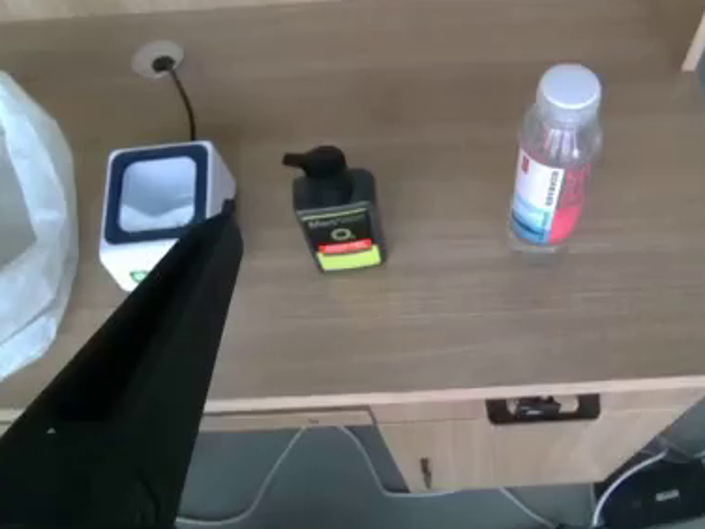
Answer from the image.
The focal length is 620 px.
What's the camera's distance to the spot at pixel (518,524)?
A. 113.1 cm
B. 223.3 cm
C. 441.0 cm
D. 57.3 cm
A. 113.1 cm
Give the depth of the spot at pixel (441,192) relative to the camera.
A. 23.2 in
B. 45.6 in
A. 23.2 in
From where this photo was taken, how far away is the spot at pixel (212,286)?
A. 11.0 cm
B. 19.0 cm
A. 11.0 cm
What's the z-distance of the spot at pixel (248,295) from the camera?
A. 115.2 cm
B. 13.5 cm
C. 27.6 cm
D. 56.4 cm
D. 56.4 cm
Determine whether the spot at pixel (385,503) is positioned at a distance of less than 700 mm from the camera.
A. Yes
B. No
B. No
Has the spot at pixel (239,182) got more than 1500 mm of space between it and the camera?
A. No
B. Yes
A. No
